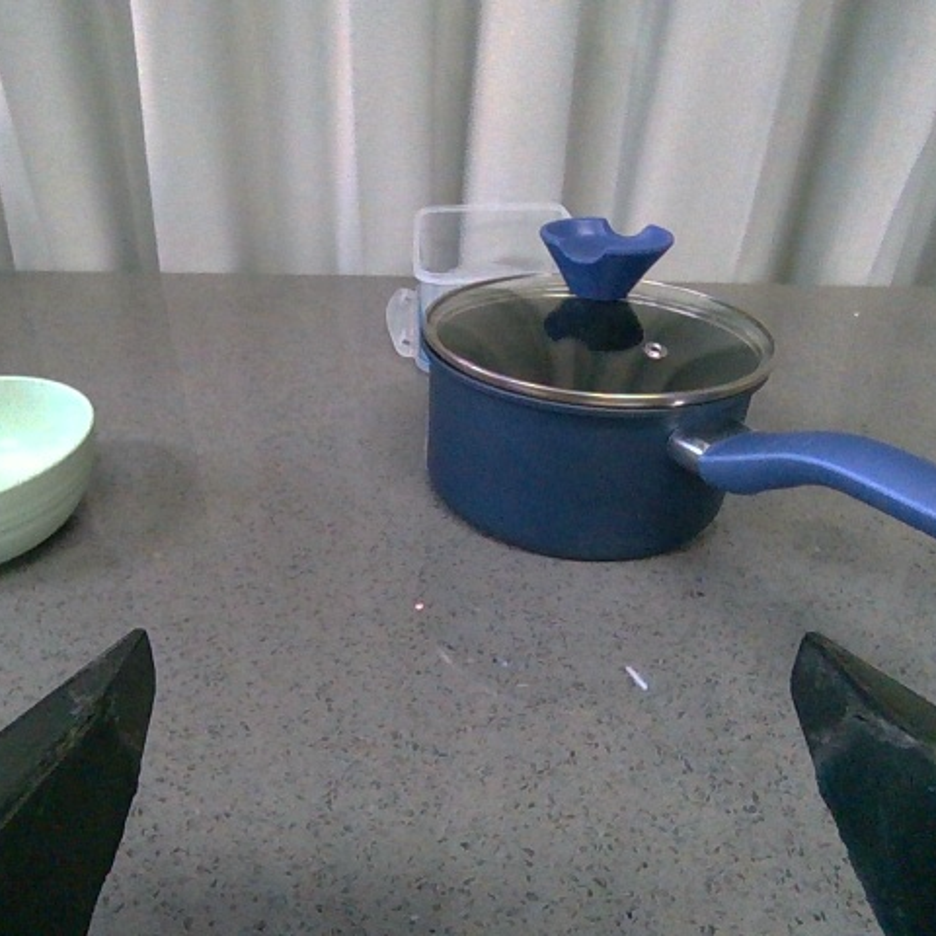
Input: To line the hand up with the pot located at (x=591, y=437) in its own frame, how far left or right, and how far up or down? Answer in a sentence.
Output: Go 3.0 in right and 3.2 in down.
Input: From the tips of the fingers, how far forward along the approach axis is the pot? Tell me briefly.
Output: Close to 8.7 in.
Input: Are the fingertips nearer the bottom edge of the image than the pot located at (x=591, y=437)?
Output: Yes.
